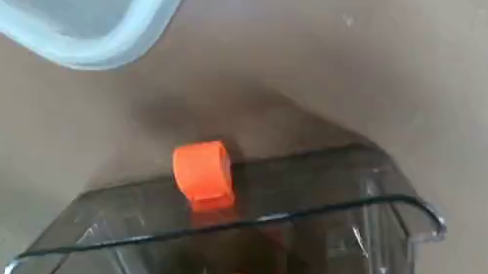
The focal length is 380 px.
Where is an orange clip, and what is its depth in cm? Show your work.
Position in the image: (202, 173)
Opposite edges: (198, 142), (207, 211)
Apparent span = √((207 - 198)² + (211 - 142)²) = 70 px
Actual span ≈ 2.2 cm
Distance = focal length · actual span / apparent span = 380 · 2.2 / 70 = 11.9 cm
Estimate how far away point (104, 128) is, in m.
0.137
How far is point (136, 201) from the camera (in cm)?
13.9
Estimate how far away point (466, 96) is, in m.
0.126
